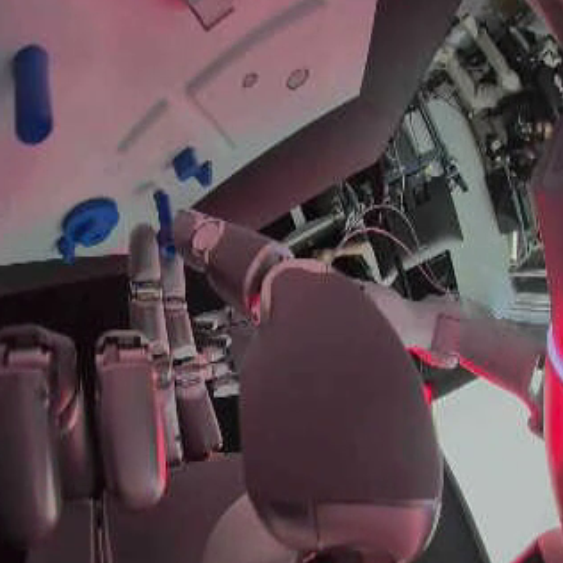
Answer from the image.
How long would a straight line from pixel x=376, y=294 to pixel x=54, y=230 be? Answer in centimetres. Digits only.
45.3
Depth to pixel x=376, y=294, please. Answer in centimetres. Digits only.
40.2
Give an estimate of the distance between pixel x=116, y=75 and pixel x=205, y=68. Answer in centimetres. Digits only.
6.0
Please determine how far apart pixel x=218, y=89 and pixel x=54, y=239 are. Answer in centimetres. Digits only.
20.2
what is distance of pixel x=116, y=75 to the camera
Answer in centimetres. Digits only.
10.1
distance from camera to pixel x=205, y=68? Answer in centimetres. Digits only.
13.8
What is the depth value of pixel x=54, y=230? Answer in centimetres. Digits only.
16.3
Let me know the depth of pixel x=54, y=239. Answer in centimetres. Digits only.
17.3
